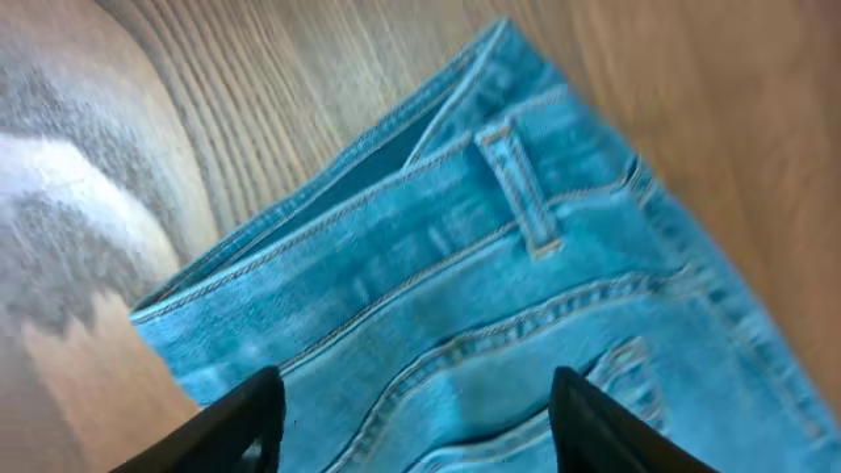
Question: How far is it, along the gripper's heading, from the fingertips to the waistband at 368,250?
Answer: 9.6 centimetres along the approach axis.

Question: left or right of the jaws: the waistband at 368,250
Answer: Left, no doubt.

